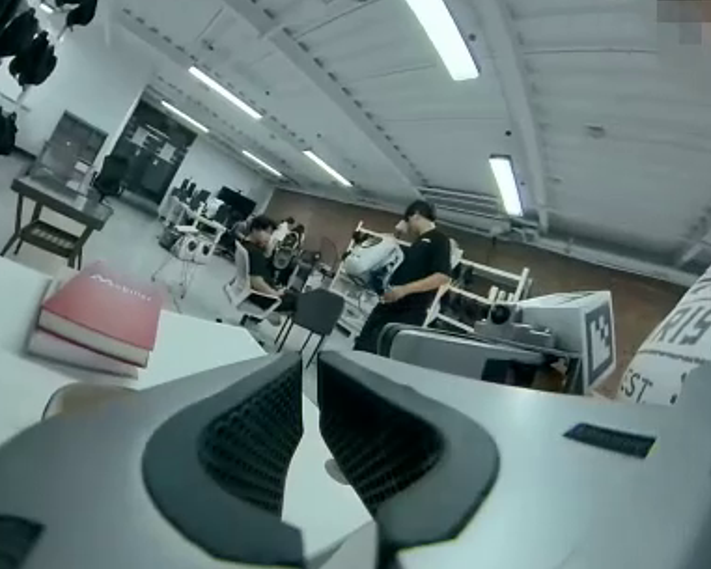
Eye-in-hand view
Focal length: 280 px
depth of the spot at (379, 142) 335 cm.
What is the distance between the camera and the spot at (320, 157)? 414 cm.
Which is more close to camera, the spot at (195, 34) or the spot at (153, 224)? The spot at (195, 34).
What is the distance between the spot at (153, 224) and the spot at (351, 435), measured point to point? 542 cm.
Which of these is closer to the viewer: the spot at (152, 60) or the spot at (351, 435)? The spot at (351, 435).
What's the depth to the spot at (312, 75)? 231 cm.
